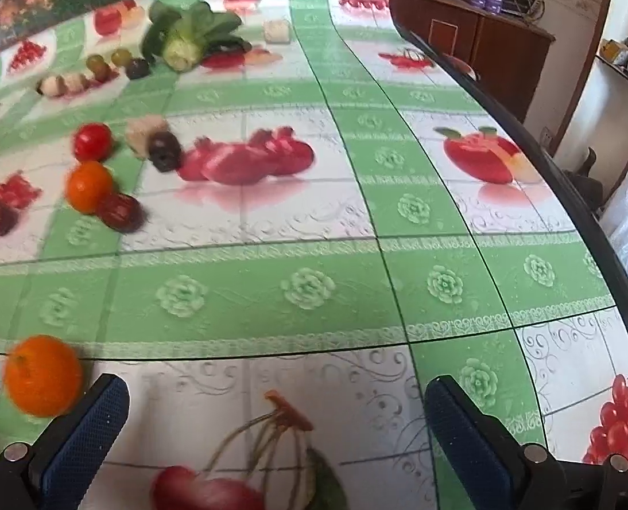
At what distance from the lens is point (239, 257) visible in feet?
0.544

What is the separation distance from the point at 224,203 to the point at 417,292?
0.111 metres

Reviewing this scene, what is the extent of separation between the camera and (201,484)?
0.100 metres

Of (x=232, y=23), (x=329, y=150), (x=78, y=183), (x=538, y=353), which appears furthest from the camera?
(x=232, y=23)

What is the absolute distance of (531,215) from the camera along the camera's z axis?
20.1cm

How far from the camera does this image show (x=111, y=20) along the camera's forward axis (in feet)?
1.285

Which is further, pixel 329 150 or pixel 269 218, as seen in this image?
pixel 329 150

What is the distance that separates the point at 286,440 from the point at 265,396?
0.062 feet

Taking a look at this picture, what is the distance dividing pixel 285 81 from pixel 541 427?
1.044 ft

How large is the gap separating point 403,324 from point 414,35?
446 mm

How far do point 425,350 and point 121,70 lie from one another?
42.1 cm

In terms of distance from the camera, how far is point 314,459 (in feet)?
0.359

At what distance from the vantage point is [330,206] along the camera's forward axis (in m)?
0.192

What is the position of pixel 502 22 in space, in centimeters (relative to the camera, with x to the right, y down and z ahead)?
(71.9, -85.5, 95.4)

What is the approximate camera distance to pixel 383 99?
28.3 centimetres

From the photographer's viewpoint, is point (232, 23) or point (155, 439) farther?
point (232, 23)

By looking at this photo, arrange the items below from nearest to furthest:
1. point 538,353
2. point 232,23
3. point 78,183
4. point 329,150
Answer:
point 538,353 → point 78,183 → point 329,150 → point 232,23

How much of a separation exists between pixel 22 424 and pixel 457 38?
57.71 inches

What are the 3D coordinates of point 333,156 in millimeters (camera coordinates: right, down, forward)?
(13, -63, 222)

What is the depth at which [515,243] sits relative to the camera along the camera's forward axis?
7.23 inches

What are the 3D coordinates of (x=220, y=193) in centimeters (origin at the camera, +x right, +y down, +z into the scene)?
(-5.3, -3.5, 19.4)

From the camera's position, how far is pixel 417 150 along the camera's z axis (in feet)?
0.767

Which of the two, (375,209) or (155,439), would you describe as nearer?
(155,439)
